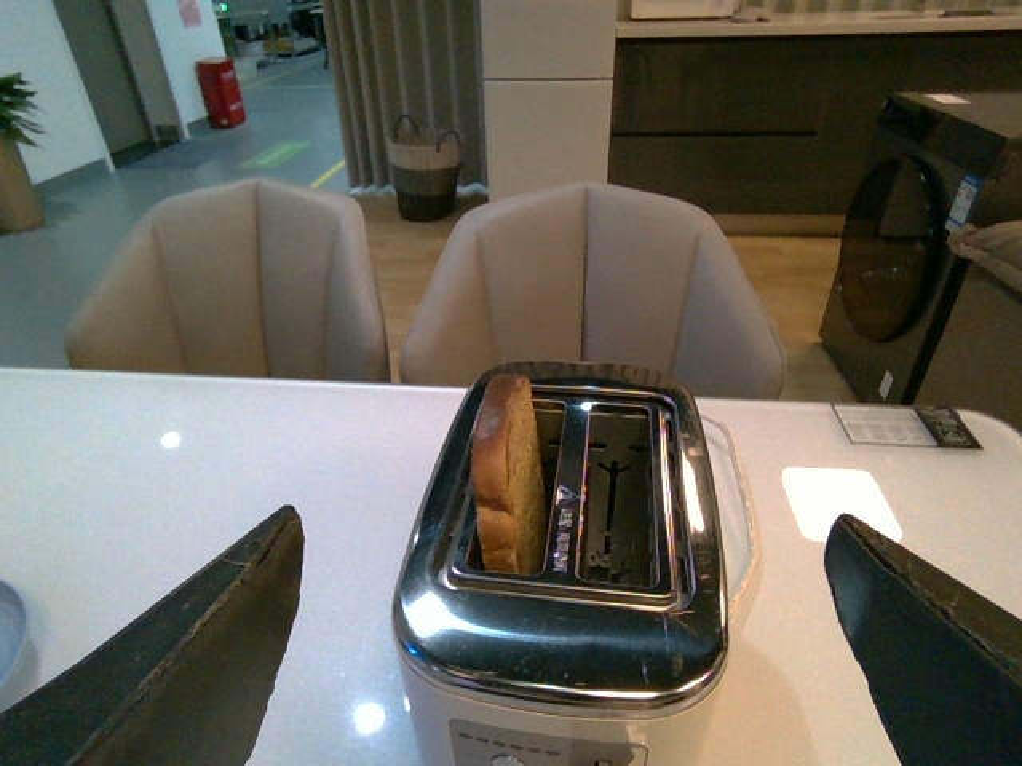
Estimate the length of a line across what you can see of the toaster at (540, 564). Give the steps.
Actual size ≈ 15.2 cm
Opposite edges: (403, 564), (724, 564)
Size in pixels = 724 - 403 = 321 px
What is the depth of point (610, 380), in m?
0.422
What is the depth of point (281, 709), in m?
0.438
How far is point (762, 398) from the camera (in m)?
0.807
